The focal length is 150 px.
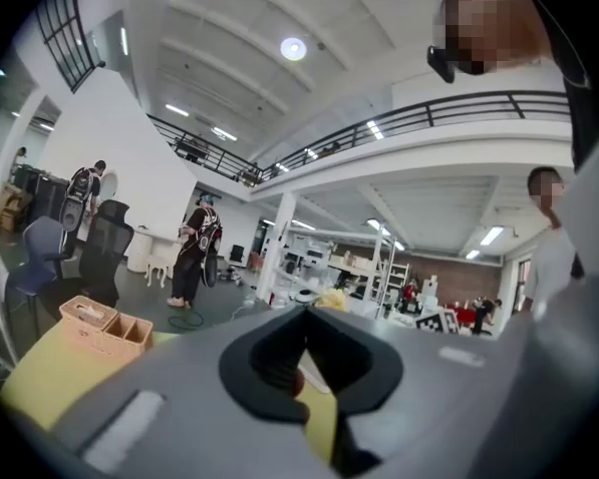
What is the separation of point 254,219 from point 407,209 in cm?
540.0

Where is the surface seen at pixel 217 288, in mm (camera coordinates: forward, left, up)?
(2833, 1686, -1012)

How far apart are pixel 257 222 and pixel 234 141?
468.9cm

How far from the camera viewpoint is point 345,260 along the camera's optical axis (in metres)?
1.93

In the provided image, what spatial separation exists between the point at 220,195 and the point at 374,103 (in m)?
6.30

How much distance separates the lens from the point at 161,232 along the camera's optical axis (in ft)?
7.75

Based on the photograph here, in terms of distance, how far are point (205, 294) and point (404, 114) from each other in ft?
15.36

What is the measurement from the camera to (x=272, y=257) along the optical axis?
119.56 inches

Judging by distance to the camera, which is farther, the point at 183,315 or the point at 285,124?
the point at 285,124

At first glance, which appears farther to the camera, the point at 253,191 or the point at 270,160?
the point at 270,160

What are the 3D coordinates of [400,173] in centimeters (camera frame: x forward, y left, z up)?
(151.7, -121.7, 78.1)

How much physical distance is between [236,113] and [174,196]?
526.7cm

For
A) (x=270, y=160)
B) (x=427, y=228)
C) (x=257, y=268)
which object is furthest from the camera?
(x=270, y=160)

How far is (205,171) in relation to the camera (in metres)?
3.90

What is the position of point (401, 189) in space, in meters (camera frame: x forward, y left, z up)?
(2.384, -1.886, 0.903)

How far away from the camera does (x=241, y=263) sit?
6.03 m

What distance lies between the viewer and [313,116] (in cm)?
370.4

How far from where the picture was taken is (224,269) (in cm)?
435.1

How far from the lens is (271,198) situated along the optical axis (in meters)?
4.14

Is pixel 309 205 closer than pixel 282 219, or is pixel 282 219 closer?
pixel 282 219

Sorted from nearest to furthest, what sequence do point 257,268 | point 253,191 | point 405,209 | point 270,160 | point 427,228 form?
1. point 405,209
2. point 427,228
3. point 253,191
4. point 257,268
5. point 270,160

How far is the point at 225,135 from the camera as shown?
6.13 meters

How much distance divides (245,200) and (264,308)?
144.35 inches
